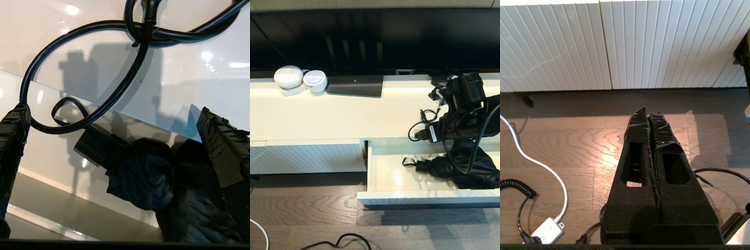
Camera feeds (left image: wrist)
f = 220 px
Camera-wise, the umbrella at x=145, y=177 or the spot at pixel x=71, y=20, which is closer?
the spot at pixel x=71, y=20
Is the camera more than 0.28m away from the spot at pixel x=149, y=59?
no
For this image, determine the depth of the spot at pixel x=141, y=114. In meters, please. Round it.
roughly 0.15m
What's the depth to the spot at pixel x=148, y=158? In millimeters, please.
roughly 230mm
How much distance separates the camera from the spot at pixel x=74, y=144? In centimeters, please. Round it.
roughly 28cm
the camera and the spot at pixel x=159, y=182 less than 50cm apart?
yes
